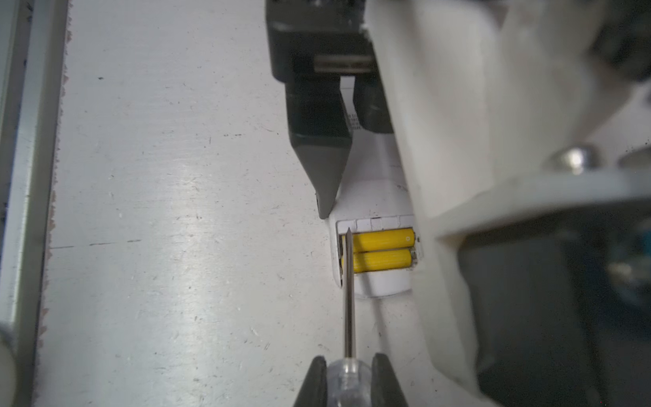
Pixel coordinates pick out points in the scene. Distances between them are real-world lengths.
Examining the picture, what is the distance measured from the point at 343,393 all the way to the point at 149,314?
0.398ft

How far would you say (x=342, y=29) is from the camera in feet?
0.235

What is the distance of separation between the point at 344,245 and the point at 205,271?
0.082 m

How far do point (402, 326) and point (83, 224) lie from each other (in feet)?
0.626

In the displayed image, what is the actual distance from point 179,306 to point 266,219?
0.213 feet

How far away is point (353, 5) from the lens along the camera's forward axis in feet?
0.250

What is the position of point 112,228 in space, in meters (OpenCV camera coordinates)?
(-0.120, 0.014, 0.157)

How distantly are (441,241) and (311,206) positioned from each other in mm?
123

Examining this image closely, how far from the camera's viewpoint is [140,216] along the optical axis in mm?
160

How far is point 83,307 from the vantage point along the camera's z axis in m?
0.144

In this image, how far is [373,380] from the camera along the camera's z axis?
74 millimetres

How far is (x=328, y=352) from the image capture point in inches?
5.74

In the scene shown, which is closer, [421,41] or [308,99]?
[421,41]

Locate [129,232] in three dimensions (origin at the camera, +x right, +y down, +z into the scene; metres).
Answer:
(-0.111, 0.016, 0.157)

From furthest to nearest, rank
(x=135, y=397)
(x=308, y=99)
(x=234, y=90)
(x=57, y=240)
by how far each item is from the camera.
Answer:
(x=234, y=90) → (x=57, y=240) → (x=135, y=397) → (x=308, y=99)

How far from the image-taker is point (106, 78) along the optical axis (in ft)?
0.611

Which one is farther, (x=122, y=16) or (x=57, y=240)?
(x=122, y=16)

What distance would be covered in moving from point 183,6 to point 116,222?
0.153 m

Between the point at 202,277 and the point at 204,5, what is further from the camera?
the point at 204,5

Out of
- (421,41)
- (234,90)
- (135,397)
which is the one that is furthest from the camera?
(234,90)

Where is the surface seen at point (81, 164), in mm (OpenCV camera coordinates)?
(-142, -20, 167)

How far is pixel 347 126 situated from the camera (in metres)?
0.093

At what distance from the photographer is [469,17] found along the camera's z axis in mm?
63
